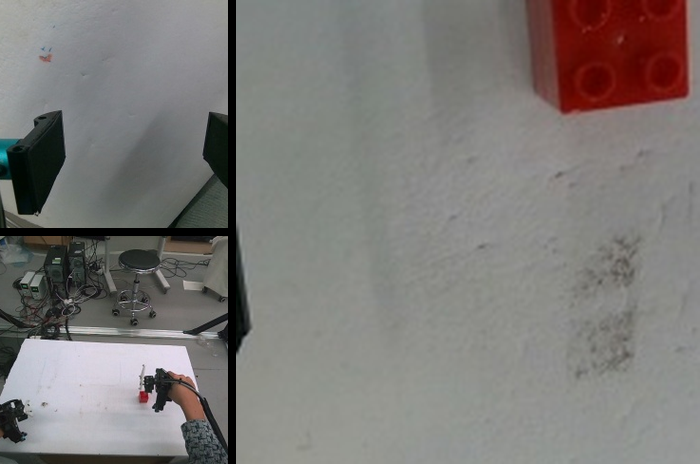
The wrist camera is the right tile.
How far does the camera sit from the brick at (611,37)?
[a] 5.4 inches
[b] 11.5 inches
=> a
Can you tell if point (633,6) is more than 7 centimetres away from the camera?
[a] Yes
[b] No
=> a
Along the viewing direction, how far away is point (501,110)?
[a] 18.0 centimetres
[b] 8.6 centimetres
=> a
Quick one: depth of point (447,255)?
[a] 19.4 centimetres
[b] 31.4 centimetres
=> a
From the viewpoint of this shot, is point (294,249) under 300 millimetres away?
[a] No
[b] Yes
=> b
